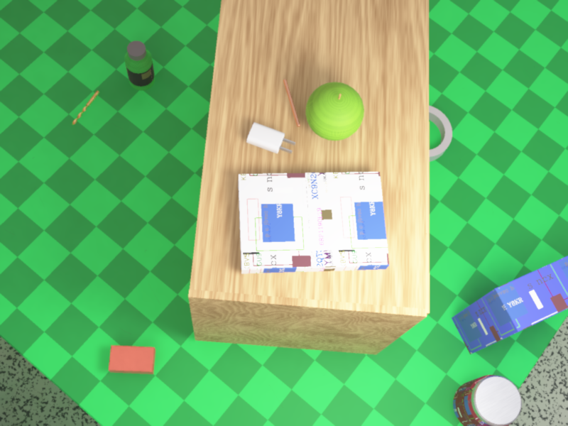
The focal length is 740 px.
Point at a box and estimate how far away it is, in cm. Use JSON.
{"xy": [515, 306], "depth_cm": 101.9}
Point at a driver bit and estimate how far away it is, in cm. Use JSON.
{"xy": [291, 103], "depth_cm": 97.9}
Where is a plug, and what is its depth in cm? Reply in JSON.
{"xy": [268, 138], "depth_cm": 94.6}
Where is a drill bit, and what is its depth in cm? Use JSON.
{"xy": [86, 106], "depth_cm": 128.3}
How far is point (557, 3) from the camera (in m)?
1.447
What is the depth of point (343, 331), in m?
1.022
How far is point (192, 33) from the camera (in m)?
1.355
